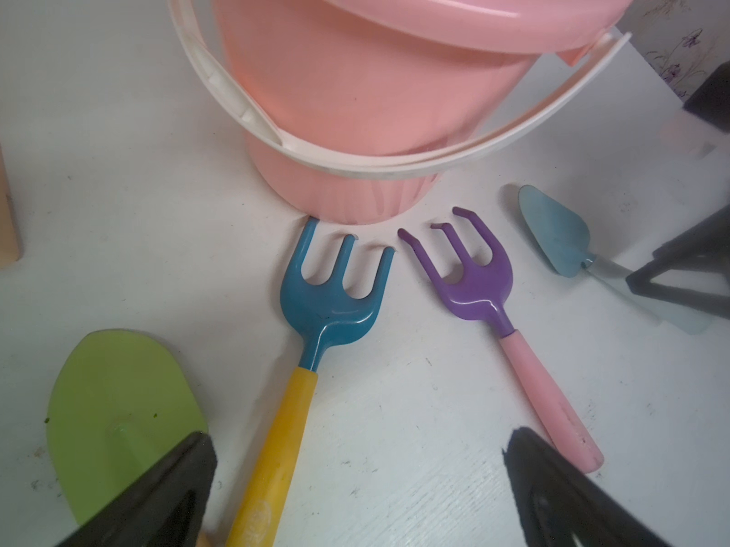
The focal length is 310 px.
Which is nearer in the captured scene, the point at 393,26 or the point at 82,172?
the point at 393,26

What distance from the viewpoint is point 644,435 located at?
264 millimetres

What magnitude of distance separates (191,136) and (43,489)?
0.235 metres

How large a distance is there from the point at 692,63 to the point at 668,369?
0.543m

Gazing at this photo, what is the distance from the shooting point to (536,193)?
30.6 centimetres

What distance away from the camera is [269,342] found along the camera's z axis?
0.708 feet

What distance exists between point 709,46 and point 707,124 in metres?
0.525

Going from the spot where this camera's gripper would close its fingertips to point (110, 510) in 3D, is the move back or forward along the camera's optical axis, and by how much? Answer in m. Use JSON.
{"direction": "back", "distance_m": 0.032}

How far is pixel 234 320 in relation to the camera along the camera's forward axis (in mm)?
215

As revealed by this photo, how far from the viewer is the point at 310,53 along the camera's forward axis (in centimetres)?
11.5

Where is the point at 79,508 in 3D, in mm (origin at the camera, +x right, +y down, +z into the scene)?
(-149, 115, 160)

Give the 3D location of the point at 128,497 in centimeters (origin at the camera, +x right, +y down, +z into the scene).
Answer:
(-5.2, 4.6, 6.7)

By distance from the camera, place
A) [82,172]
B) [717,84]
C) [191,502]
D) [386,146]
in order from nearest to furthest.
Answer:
1. [191,502]
2. [386,146]
3. [717,84]
4. [82,172]

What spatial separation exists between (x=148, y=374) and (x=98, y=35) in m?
0.287

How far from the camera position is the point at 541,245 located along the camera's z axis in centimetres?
29.1

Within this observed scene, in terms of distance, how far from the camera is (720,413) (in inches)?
11.46

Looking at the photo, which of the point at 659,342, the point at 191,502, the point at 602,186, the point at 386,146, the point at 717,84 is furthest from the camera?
the point at 602,186

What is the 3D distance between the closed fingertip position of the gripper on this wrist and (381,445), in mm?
132

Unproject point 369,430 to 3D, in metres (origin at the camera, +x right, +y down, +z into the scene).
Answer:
(0.003, 0.102, 0.213)

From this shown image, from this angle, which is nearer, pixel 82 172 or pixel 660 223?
pixel 82 172

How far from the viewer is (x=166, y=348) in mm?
198

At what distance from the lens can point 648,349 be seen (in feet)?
0.969

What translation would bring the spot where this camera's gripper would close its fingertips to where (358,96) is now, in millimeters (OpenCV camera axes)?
(-2, -118, 31)

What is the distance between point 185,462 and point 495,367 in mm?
231

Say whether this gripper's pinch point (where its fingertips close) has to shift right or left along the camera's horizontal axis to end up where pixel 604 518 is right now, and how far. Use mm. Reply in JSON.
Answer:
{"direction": "right", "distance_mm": 49}

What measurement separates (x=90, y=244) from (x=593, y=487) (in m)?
0.285

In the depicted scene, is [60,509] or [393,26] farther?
[60,509]
